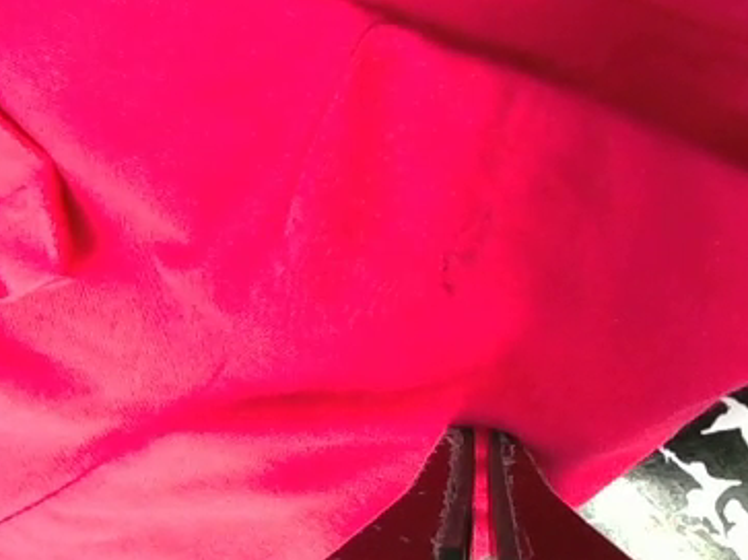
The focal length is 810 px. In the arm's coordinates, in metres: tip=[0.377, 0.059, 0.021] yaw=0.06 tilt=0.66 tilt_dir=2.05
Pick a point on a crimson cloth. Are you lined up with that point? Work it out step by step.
Crimson cloth: pixel (248, 167)
Where the gripper would land if lowered straight down: (480, 449)
Error right in the picture ≈ -0.046 m
Error up in the picture ≈ 0.052 m
Picture right, in the arm's axes = (cos(yaw), sin(yaw)) = (cos(0.06), sin(0.06)) = (0.998, 0.060)
Picture up, in the arm's axes = (-sin(yaw), cos(yaw)) = (-0.060, 0.998)
Move = error right · picture right + error up · picture up = -0.046 · (0.998, 0.060) + 0.052 · (-0.060, 0.998) = (-0.049, 0.049) m
New position = tip + move = (0.377, 0.059) + (-0.049, 0.049) = (0.328, 0.108) m
Distance to move = √((-0.049)² + 0.049²) = 0.069 m
Lined up (within 0.02 m)? 0.069 ≥ 0.02, so no
